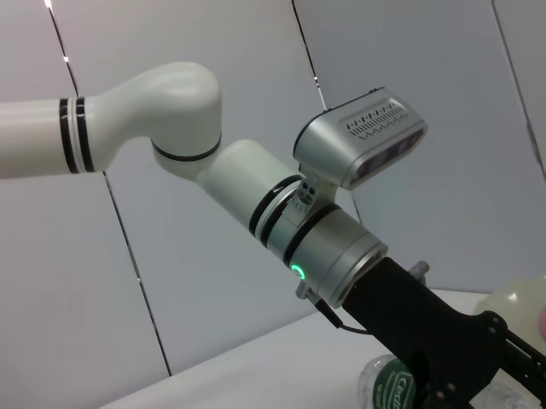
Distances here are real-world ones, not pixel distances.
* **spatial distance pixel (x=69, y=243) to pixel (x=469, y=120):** 23.3 inches
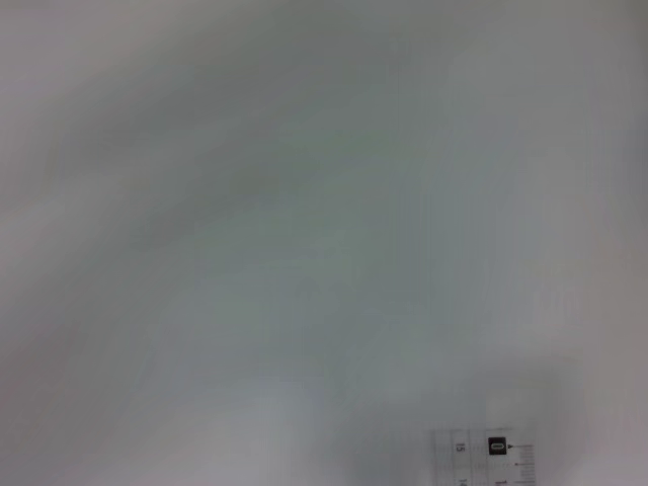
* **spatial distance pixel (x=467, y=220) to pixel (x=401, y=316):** 1.7 inches
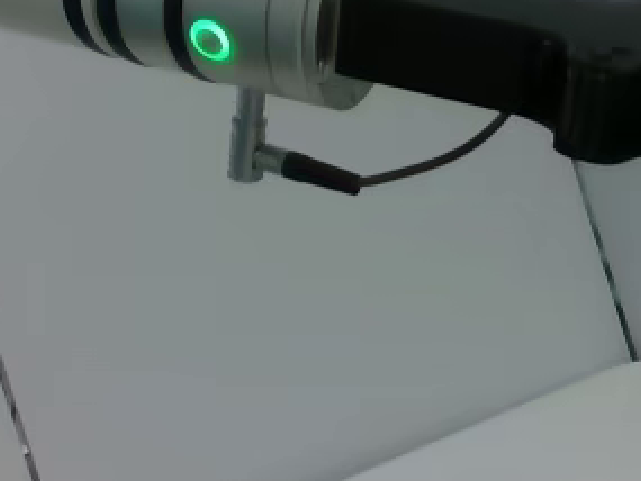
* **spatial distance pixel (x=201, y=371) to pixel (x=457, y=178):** 8.4 inches
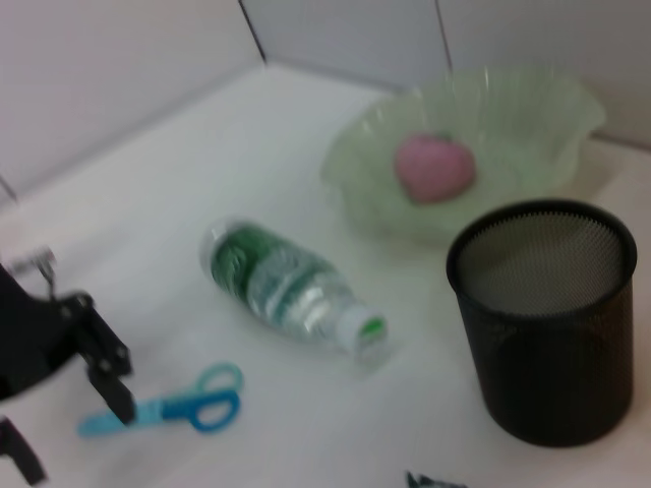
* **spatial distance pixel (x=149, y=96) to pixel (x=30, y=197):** 8.2 inches
